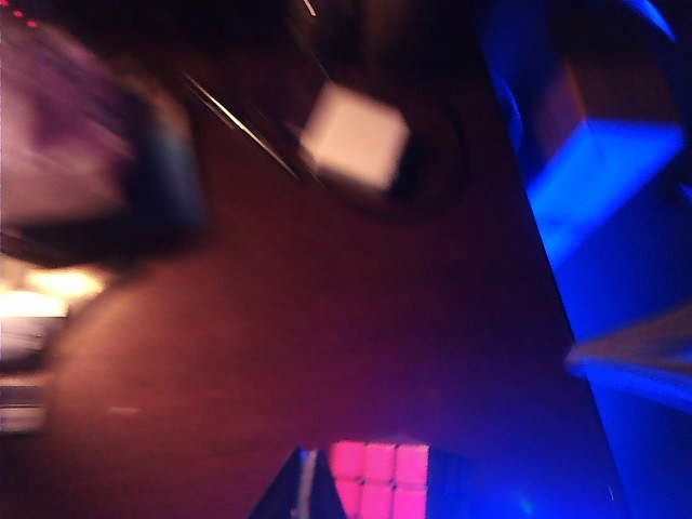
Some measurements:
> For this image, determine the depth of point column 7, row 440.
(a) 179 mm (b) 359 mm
(b) 359 mm
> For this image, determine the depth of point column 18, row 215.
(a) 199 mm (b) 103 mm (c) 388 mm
(c) 388 mm
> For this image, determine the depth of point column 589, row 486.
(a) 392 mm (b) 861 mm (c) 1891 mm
(a) 392 mm
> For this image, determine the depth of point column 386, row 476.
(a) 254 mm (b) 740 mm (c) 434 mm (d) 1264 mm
(a) 254 mm
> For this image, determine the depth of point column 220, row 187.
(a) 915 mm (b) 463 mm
(b) 463 mm
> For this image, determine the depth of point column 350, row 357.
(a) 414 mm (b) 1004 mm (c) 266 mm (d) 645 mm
(a) 414 mm
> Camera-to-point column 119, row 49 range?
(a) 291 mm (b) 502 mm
(b) 502 mm
